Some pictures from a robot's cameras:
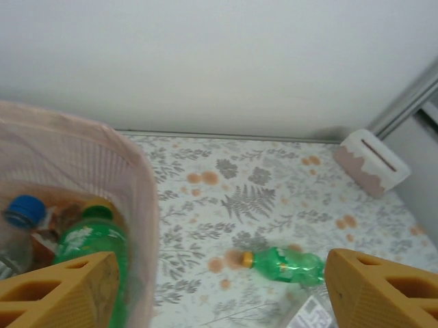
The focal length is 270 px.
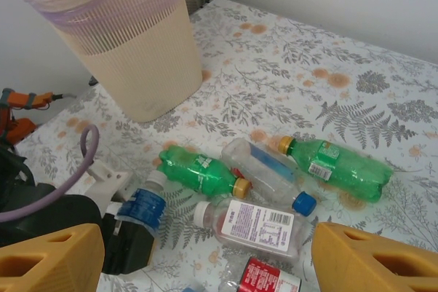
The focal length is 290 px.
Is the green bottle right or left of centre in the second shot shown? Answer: right
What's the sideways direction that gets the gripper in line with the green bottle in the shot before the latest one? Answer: right
